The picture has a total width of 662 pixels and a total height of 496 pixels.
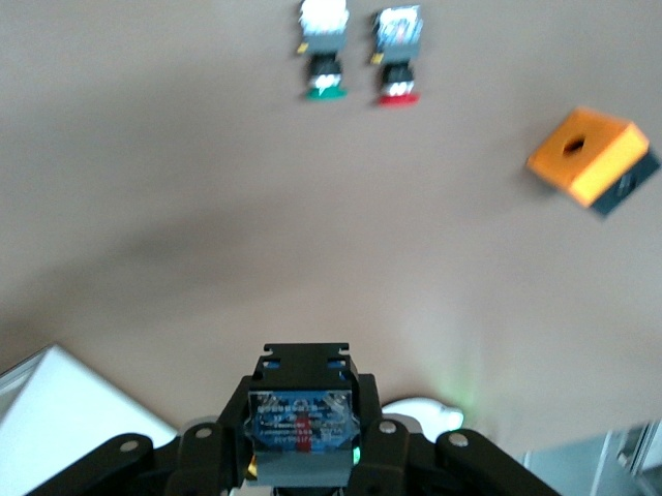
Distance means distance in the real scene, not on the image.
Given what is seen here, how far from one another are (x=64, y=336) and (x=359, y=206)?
381 millimetres

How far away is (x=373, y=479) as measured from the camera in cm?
8.7

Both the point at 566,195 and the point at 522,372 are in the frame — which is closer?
the point at 566,195

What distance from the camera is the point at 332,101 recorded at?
1.239 ft

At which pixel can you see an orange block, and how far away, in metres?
(592,157), 0.371 metres

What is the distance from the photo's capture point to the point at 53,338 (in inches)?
18.51

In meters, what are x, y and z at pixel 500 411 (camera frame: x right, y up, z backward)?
(0.286, -0.279, -0.683)

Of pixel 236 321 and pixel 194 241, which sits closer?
pixel 194 241

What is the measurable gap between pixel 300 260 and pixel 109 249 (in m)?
0.205

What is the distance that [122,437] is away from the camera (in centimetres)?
10.9

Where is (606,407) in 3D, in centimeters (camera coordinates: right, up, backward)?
(50.0, -29.0, -72.5)

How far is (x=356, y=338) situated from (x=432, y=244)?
166 mm

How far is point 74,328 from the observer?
467 mm

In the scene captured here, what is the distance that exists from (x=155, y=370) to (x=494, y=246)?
0.462 m

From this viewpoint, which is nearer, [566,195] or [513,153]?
[513,153]

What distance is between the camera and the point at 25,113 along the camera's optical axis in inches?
13.62

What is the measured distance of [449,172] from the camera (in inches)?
17.08

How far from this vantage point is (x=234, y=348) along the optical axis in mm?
519
